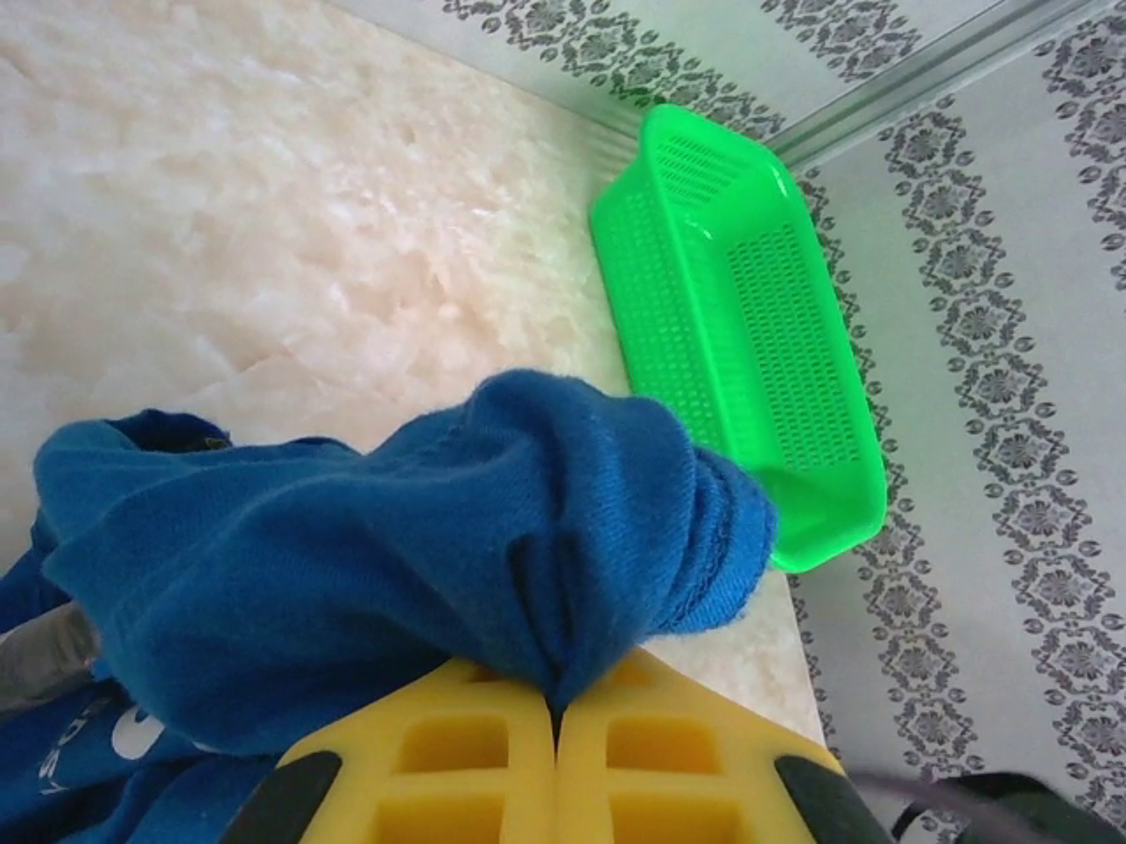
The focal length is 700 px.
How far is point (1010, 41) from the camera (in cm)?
59.3
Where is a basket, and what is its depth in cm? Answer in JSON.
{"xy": [732, 334], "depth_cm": 71.2}
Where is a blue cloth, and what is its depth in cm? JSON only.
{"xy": [541, 526], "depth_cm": 7.5}
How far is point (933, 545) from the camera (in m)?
0.652
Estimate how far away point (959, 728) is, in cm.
63.6
